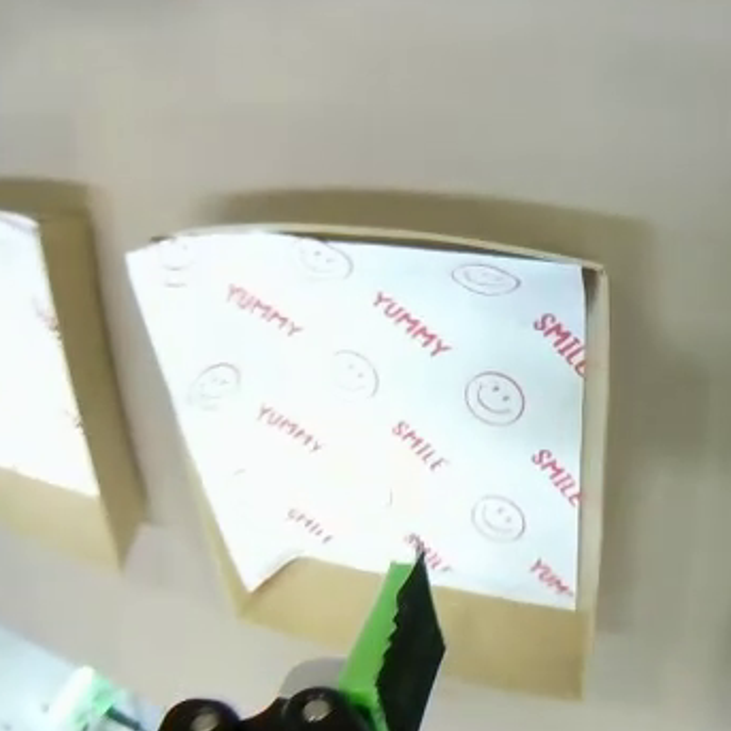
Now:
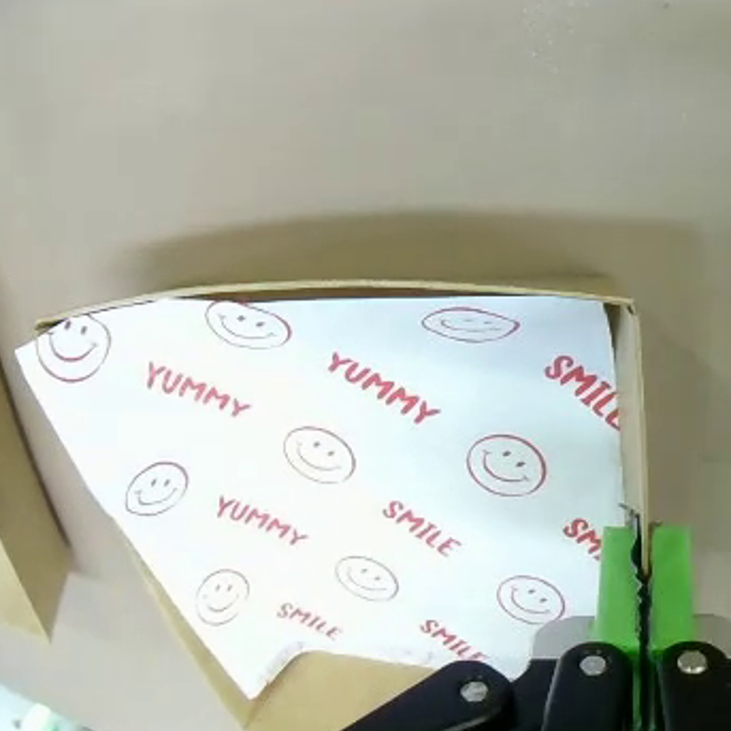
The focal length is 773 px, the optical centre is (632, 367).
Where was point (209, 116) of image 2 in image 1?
[316, 125]
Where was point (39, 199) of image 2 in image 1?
[162, 185]
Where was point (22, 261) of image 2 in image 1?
[139, 236]
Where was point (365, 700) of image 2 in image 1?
hidden
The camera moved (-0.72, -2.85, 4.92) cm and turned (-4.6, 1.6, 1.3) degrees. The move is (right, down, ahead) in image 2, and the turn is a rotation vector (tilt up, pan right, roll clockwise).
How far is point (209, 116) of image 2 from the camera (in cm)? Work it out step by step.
Same point in image 1: (316, 125)
Lens distortion: too large to triangulate
Depth ≈ 13.7 cm
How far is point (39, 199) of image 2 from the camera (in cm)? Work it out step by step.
Same point in image 1: (162, 185)
Lens distortion: too large to triangulate
Depth ≈ 15.0 cm
